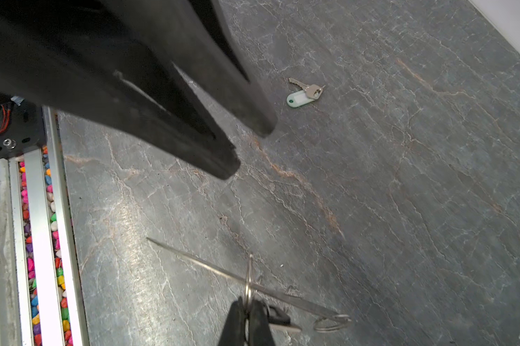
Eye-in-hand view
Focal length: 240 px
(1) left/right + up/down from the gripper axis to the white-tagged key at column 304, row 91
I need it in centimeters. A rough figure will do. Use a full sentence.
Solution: To line the gripper up with the white-tagged key at column 304, row 91 in its own frame, it should move 9 centimeters to the right and 4 centimeters up.
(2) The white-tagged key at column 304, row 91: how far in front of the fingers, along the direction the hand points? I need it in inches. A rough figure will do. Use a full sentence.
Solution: Moving straight along its axis, the tool tip reaches the level of the white-tagged key at column 304, row 91 after 12 inches.
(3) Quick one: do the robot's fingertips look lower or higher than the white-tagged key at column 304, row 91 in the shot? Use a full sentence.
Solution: In the shot, the robot's fingertips appear lower than the white-tagged key at column 304, row 91.
